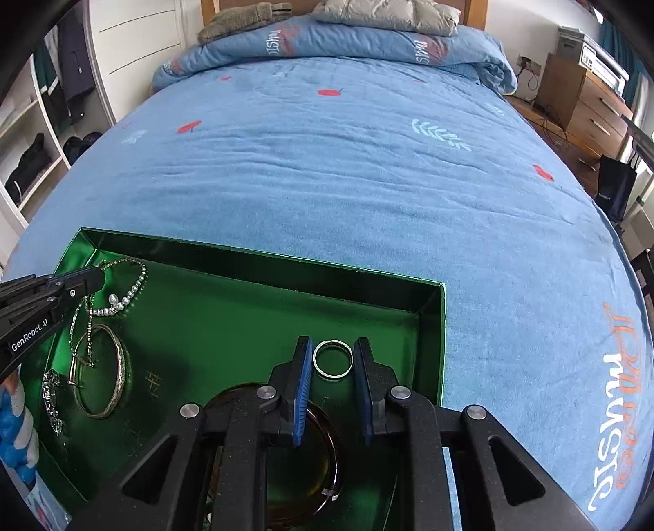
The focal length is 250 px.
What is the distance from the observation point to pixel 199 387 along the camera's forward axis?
0.376ft

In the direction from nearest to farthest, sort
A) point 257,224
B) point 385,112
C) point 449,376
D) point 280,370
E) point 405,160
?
point 280,370, point 449,376, point 257,224, point 405,160, point 385,112

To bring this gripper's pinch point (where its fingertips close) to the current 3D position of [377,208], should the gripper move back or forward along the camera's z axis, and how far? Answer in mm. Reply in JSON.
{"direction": "forward", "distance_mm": 65}

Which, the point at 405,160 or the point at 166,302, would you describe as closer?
the point at 166,302

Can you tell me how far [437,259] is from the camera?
0.166 metres

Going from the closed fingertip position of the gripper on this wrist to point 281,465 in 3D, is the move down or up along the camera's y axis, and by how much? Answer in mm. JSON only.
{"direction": "down", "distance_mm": 53}

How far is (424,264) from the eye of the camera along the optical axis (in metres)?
0.163

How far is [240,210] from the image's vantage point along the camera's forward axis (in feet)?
0.623

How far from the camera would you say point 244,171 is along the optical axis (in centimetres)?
22.4

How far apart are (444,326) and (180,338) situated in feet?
0.473

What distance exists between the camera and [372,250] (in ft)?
0.550

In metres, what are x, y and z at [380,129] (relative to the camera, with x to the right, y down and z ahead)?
(0.061, -0.192, 0.279)

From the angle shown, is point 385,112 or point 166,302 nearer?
point 166,302

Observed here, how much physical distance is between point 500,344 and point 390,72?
718 millimetres

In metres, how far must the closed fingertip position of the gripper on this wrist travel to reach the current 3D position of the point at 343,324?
0.014

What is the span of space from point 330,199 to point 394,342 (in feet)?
0.412

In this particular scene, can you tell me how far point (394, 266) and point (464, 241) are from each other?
0.067m

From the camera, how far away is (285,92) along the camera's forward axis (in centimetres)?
37.5

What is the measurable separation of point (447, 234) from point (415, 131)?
0.645 feet

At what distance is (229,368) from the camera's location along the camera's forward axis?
0.122 meters

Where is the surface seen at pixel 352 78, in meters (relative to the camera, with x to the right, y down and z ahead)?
(0.043, -0.455, 0.439)

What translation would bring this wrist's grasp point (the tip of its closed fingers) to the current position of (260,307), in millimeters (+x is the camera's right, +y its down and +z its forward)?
(-42, -20, 10)

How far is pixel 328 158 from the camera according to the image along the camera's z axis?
0.771 feet

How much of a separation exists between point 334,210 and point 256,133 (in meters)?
0.183

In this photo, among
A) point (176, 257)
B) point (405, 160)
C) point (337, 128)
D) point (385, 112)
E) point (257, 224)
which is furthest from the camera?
point (385, 112)

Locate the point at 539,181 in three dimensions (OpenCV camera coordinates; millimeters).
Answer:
(290, -137, 245)

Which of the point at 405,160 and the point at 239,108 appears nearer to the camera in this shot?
the point at 405,160
